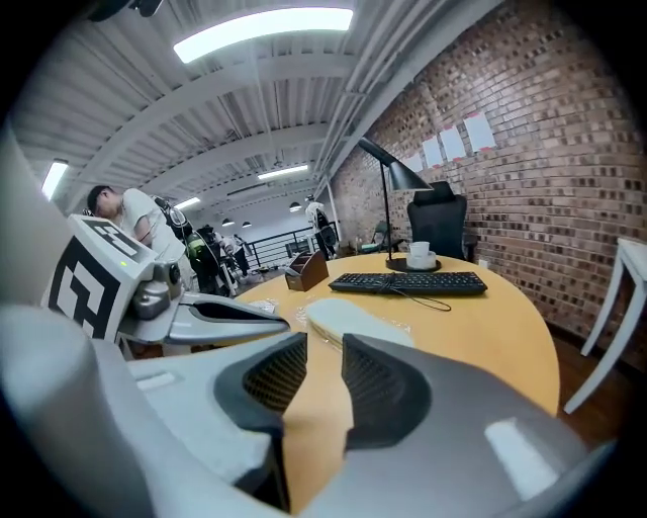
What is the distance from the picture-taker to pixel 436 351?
0.196 metres

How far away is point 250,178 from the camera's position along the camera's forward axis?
3956 mm

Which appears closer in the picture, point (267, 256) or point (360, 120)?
point (360, 120)

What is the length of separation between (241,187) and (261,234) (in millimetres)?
1555

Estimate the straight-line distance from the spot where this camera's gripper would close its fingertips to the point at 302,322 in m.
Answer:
0.295

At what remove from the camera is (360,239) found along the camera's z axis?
3.760 meters

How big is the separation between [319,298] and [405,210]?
2.034 metres

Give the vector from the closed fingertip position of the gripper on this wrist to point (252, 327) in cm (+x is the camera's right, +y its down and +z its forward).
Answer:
(-5.4, 0.4, 0.7)

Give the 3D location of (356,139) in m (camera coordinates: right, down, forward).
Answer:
(0.597, -2.306, 2.478)

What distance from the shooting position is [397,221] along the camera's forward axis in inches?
86.17

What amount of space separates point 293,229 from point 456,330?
4.812 metres

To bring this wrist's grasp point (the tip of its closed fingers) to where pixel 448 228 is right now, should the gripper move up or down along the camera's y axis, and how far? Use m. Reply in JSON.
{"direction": "up", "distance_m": 0.305}

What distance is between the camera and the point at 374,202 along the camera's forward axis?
8.781ft

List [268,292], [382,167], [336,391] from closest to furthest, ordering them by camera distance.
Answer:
1. [336,391]
2. [382,167]
3. [268,292]

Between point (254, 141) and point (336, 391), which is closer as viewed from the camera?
point (336, 391)

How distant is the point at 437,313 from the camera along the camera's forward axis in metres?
0.280

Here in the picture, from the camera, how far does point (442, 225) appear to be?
108.1cm

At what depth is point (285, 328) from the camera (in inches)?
5.32

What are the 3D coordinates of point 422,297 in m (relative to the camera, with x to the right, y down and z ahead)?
(0.247, 0.100, 0.347)

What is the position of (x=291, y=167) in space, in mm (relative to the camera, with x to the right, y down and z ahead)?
(-759, -2066, 3118)

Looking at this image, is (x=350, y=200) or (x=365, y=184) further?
(x=350, y=200)

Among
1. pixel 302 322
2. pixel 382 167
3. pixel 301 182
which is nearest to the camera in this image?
pixel 302 322

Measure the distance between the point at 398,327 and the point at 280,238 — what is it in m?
4.662

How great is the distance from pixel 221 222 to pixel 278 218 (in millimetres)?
1971

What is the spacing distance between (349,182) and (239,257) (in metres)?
3.501

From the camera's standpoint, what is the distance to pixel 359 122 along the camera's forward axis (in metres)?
2.181

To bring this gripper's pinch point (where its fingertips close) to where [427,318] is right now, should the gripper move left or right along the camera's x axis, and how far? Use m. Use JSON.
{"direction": "right", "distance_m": 0.222}
